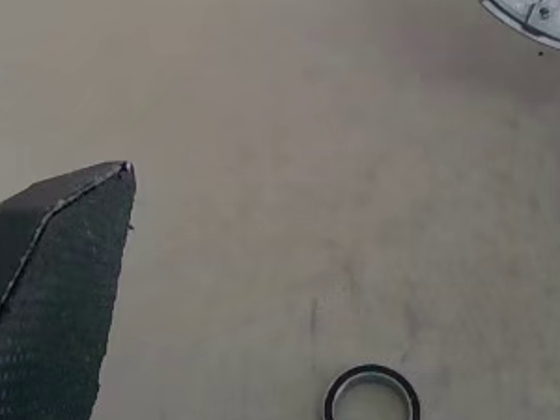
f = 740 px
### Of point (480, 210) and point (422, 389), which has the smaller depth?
Point (422, 389).

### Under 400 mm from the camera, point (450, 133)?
Yep.

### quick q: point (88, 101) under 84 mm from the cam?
Nope.

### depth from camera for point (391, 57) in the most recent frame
~206 mm.

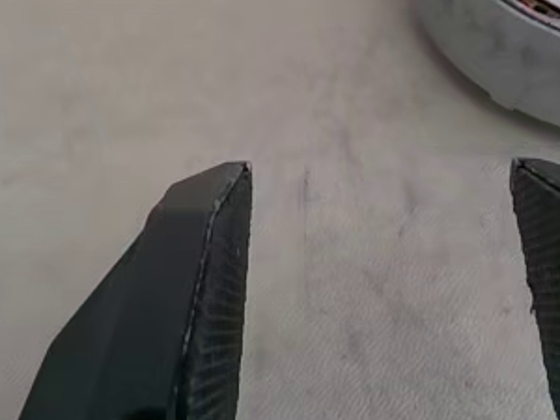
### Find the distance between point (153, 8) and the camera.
~175 mm.

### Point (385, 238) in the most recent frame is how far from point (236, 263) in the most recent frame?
~49 mm.

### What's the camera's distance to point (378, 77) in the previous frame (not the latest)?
~202 mm.

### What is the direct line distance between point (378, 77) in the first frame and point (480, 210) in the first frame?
~51 mm.

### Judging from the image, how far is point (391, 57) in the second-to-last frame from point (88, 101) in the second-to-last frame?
~87 mm.

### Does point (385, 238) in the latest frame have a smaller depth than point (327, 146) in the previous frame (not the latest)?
Yep.

